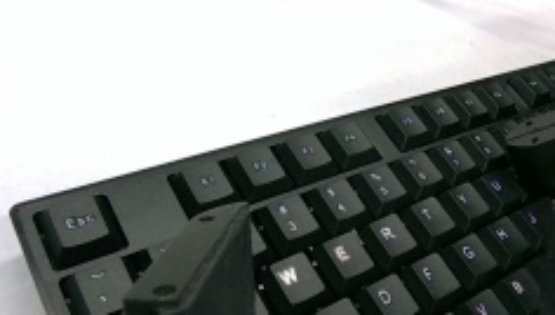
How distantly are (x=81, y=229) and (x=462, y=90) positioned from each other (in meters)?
0.168

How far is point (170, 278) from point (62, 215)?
3.41 inches

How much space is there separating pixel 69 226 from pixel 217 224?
0.071 m

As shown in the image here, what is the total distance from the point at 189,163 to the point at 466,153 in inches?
4.21

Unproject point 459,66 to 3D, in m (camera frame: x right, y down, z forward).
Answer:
(0.101, -0.050, 0.276)

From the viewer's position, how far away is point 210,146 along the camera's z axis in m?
0.206

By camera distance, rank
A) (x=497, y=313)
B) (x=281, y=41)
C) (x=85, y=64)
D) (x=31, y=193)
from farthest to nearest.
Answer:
(x=281, y=41), (x=85, y=64), (x=31, y=193), (x=497, y=313)

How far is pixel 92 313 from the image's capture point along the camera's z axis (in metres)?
0.134

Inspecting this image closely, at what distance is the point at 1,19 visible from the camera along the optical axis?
230mm

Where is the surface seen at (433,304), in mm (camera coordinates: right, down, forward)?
(49, 46, 153)

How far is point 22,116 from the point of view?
0.198 metres

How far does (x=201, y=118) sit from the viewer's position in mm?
215

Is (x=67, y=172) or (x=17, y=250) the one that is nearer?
(x=17, y=250)

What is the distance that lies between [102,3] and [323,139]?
12.6cm

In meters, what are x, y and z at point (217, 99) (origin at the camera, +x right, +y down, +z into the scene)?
(-0.024, -0.023, 0.223)

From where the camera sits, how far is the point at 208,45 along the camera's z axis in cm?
24.4

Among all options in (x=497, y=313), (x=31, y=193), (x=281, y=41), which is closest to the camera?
(x=497, y=313)

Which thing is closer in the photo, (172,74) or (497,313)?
(497,313)

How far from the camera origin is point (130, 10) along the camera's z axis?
251 mm

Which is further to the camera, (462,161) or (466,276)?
(462,161)

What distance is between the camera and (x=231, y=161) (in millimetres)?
176

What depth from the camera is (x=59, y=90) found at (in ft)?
0.690
